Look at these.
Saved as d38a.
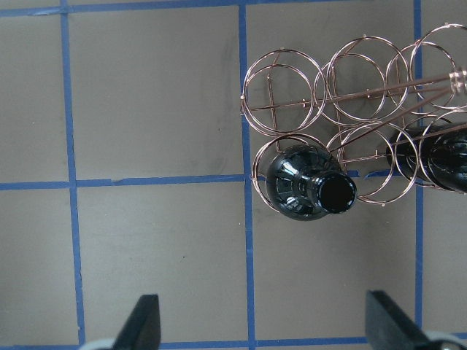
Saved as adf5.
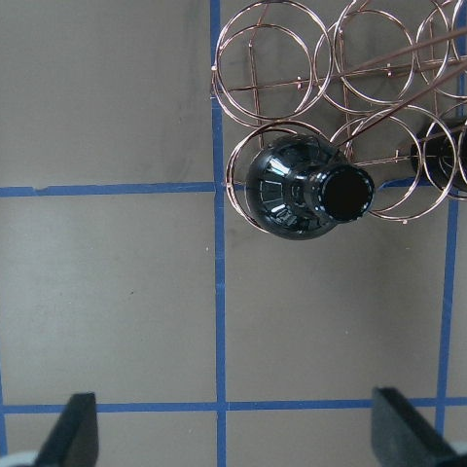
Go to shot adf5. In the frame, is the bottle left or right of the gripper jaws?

Right.

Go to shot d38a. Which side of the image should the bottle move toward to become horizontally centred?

Left.

